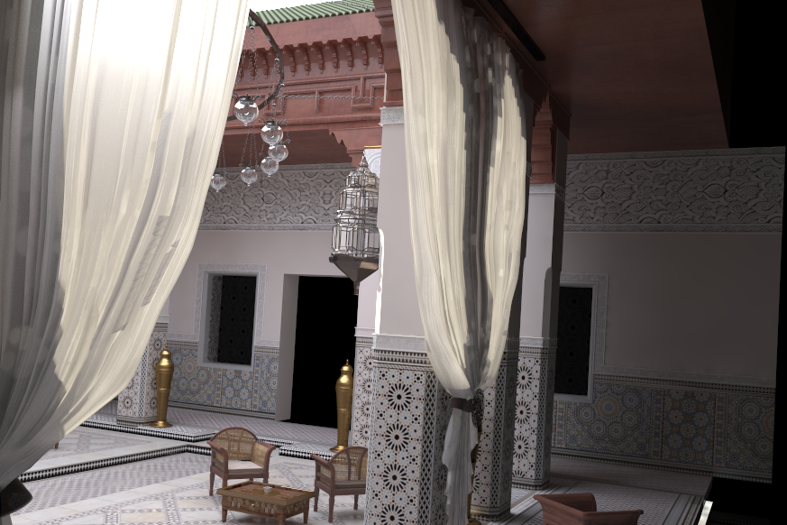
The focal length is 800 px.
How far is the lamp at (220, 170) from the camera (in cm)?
400.5
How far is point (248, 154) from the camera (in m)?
3.722
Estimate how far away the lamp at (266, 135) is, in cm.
347.5
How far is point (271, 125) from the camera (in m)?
2.819
